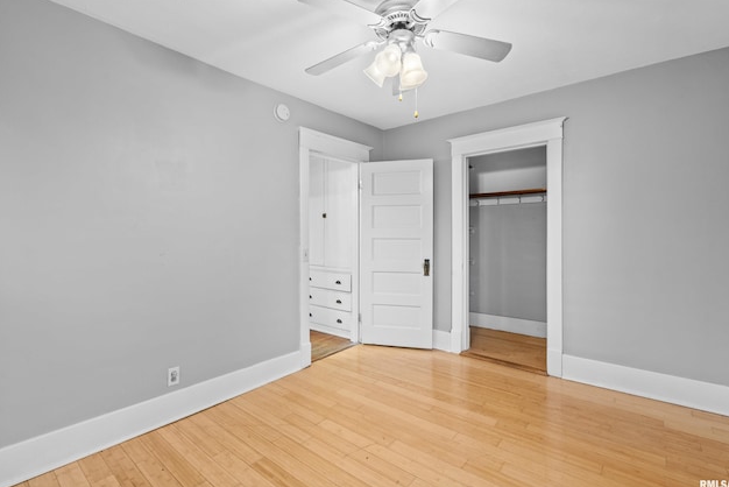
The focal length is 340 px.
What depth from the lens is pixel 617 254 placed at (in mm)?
2842

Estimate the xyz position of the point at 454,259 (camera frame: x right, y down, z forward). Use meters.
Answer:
(0.99, 0.17, 3.73)

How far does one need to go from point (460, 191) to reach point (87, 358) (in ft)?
11.2

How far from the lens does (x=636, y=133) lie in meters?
2.76

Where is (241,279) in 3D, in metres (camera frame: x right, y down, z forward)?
(-1.03, 0.30, 2.85)

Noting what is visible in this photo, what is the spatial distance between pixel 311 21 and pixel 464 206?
7.76ft

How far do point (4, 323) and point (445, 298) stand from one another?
11.4 feet

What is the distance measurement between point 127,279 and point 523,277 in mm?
4293

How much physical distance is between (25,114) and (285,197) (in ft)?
5.73

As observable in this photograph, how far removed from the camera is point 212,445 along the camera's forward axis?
211 cm

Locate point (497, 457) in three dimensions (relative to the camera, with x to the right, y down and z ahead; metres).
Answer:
(0.78, 1.25, 1.99)

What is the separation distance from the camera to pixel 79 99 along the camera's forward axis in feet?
6.62

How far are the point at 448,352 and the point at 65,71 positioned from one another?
388 centimetres

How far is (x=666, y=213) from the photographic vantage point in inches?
104

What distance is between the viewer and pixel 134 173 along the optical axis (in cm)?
224

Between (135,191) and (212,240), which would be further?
(212,240)

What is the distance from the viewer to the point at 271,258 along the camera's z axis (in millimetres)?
3070

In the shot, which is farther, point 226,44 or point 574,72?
point 574,72

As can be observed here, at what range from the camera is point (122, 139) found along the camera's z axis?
7.18 feet

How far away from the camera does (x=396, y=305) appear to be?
3.95 metres
